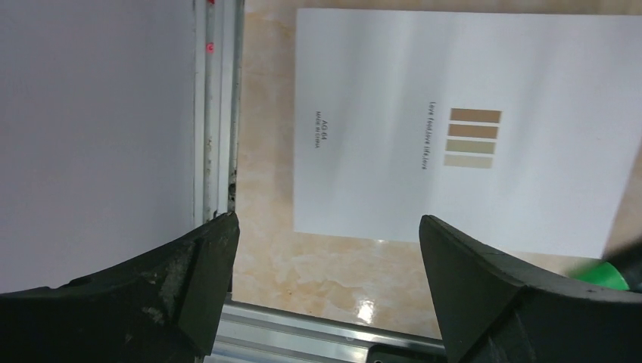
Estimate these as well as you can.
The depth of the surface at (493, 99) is 21 centimeters.
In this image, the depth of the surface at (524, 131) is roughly 21 centimeters.
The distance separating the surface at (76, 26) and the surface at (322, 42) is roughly 15 centimeters.
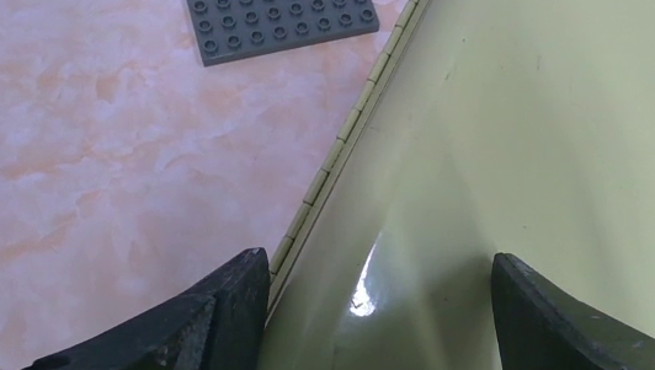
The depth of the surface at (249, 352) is 13 centimeters.
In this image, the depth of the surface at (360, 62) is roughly 39 centimeters.
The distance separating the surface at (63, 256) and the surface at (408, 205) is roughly 27 centimeters.
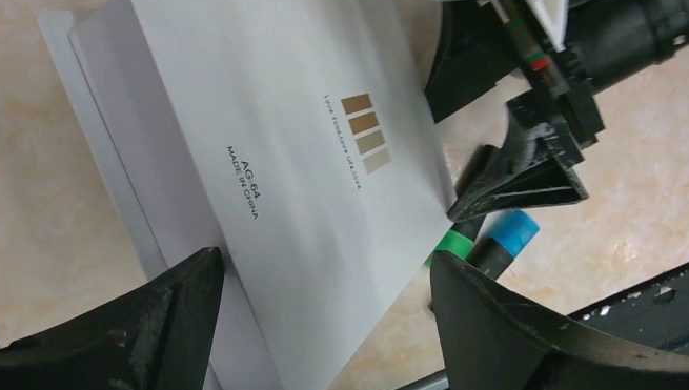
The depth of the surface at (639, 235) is 40 centimeters.
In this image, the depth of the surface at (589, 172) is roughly 39 centimeters.
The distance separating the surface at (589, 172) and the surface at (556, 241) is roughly 6 centimeters.
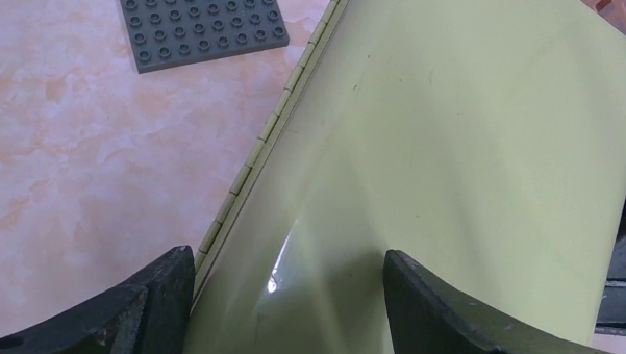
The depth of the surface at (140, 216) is 33 centimeters.
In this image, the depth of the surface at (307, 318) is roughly 14 centimeters.
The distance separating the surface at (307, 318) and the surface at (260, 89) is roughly 27 centimeters.
